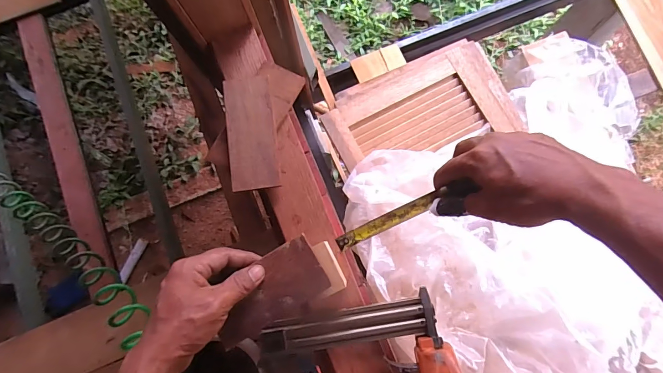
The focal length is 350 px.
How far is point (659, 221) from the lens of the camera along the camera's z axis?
0.230 meters

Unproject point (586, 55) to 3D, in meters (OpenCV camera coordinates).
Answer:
(0.901, -0.462, 1.247)

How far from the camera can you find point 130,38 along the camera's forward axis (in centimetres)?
228.6

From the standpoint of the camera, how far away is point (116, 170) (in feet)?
7.181

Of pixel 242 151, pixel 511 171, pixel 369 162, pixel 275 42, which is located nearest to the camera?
pixel 511 171

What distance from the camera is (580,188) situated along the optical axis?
0.263m

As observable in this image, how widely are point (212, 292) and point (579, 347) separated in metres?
0.763

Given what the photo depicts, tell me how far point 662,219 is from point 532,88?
1.108 meters

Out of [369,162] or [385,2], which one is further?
[385,2]

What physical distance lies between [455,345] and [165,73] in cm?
232.3

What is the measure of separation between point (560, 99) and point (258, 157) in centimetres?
117.4

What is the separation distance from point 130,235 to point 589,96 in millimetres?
2362

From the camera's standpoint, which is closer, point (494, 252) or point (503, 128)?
point (494, 252)

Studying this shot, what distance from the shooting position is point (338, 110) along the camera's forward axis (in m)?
1.089

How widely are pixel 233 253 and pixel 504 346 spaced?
27.67 inches

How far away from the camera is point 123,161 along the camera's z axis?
222.4 cm

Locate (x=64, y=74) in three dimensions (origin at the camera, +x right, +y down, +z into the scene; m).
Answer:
(-1.629, -0.683, 2.158)

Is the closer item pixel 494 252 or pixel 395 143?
pixel 494 252

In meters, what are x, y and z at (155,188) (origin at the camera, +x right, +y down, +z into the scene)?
(-0.628, 0.007, 1.264)

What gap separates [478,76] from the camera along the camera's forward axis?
110.1 cm

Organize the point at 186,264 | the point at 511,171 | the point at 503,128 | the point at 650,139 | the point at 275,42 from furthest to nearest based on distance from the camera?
1. the point at 650,139
2. the point at 503,128
3. the point at 275,42
4. the point at 186,264
5. the point at 511,171

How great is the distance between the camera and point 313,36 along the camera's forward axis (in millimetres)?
2163

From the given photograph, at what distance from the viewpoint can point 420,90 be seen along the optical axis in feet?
3.555
